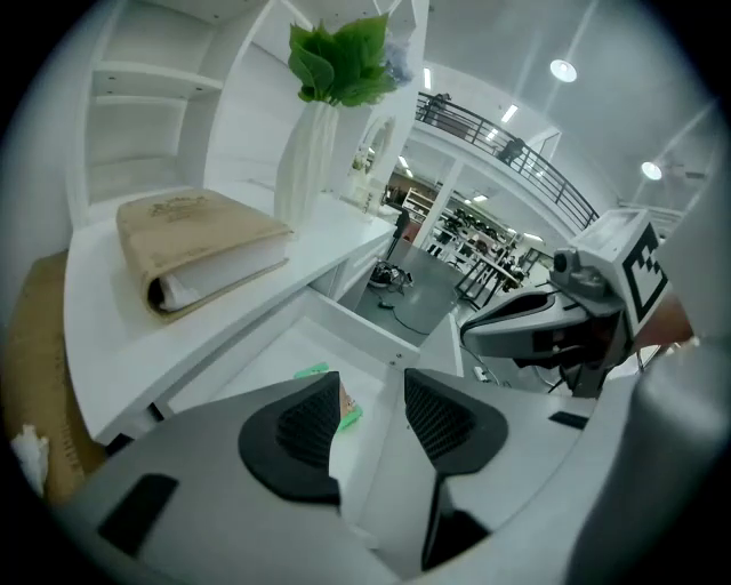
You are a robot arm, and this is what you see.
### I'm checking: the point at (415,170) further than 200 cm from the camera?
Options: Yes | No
Yes

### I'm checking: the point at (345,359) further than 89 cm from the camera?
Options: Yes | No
No

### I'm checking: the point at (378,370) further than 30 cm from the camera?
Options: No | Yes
Yes

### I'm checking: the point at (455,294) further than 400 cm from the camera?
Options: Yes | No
No

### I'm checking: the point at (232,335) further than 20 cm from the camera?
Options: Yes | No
No

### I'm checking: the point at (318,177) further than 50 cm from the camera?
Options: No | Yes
No

